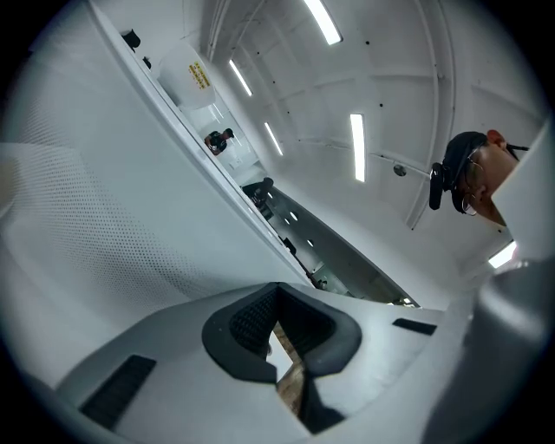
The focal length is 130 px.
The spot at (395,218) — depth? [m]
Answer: About 2.656 metres
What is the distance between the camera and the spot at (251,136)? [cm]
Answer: About 470.1 centimetres
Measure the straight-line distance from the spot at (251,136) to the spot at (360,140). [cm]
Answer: About 439.1 centimetres
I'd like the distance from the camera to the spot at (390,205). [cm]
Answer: About 271.9 centimetres
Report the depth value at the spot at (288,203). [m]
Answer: About 5.897 metres
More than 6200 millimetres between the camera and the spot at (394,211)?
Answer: No
